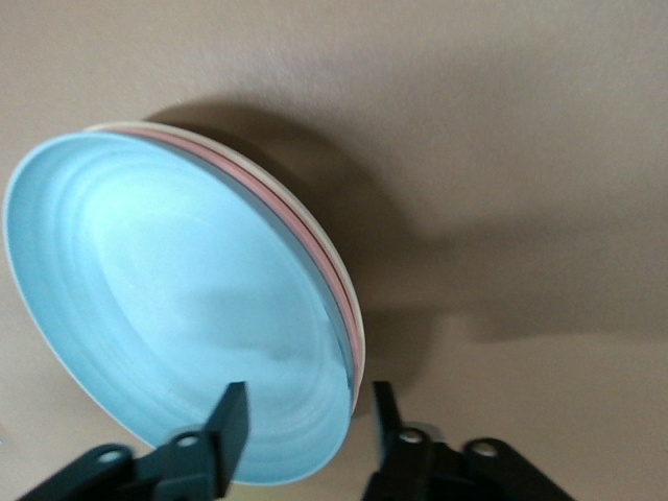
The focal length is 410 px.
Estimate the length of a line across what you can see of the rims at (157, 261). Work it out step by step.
True size: about 17.0 cm
Opposite edges: (41, 145), (341, 445)
Size in the image = sqrt((341 - 41)^2 + (445 - 145)^2) = 424 px
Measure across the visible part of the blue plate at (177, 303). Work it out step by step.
True size: about 17.0 cm
Opposite edges: (41, 145), (341, 445)
Size in the image = sqrt((341 - 41)^2 + (445 - 145)^2) = 424 px
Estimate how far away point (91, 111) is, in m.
0.202
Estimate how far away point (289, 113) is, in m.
0.171
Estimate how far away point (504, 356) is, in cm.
19.4
